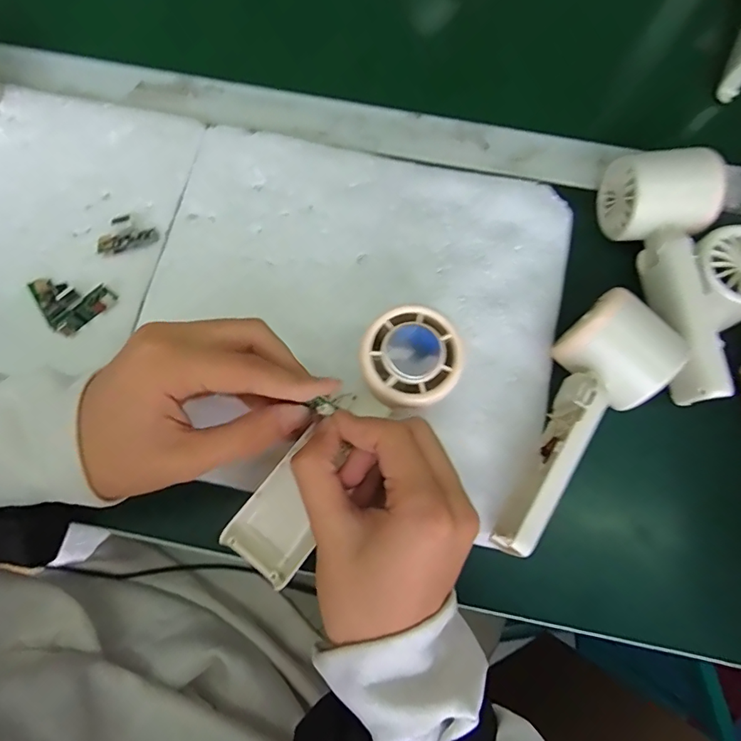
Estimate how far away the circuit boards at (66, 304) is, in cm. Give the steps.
Edge pixels: (32, 296), (118, 296)
Real size ≈ 5.5 cm
Apparent size = 118 - 32 = 86 px
Focal length ≈ 470 px
Depth = focal length × real size / apparent size = 470 × 5.5 / 86 = 30.1 cm
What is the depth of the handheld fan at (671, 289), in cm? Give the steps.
Edge pixels: (656, 151), (686, 406)
Real size ≈ 16.2 cm
Apparent size = √((686 - 656)² + (406 - 151)²) = 257 px
Depth = focal length × real size / apparent size = 470 × 16.2 / 257 = 29.6 cm
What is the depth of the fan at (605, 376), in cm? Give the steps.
Edge pixels: (667, 324), (491, 540)
Real size ≈ 16.1 cm
Apparent size = √((667 - 491)² + (540 - 324)²) = 279 px
Depth = focal length × real size / apparent size = 470 × 16.1 / 279 = 27.1 cm
